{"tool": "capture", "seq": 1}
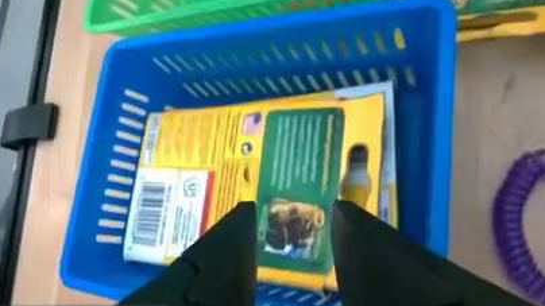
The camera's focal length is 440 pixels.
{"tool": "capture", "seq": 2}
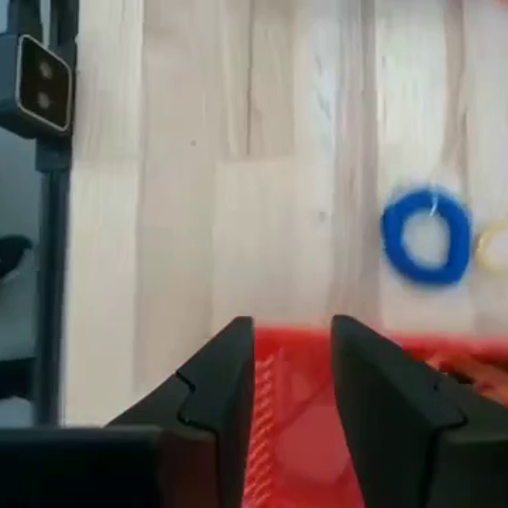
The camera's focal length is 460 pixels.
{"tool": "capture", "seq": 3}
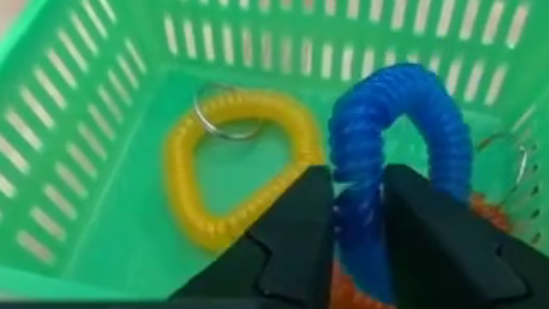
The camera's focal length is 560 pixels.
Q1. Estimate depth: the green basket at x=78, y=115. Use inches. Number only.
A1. 6

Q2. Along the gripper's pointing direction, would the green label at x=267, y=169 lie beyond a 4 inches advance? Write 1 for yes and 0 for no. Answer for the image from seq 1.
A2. 0

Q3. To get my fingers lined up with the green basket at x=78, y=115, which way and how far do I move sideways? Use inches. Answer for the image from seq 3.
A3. 3 to the left

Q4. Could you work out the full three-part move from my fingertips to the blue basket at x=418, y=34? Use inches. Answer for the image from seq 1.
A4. 2 to the right, 2 up and 2 forward

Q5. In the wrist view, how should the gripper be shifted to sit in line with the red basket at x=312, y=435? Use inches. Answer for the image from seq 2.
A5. 1 to the right and 5 down

